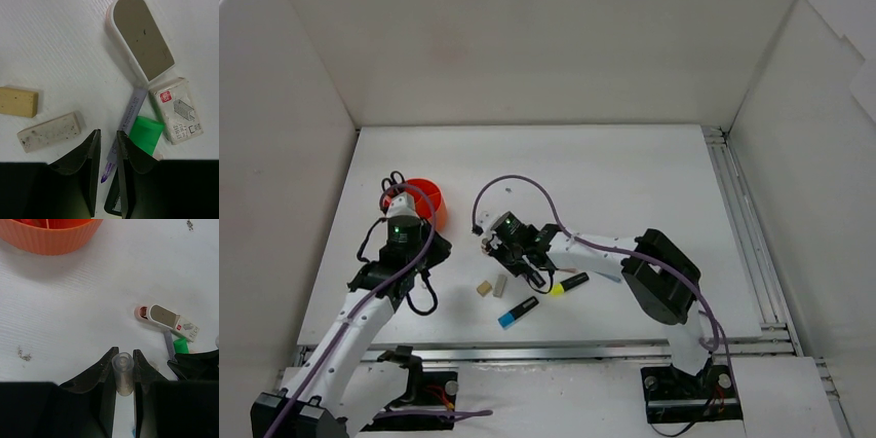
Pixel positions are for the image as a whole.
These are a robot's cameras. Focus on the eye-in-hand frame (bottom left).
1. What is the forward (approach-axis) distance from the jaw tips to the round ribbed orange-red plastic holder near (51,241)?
Something like 0.095 m.
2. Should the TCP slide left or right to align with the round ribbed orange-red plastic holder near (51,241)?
That's left.
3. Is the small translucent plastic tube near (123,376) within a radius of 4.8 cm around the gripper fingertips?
Yes.
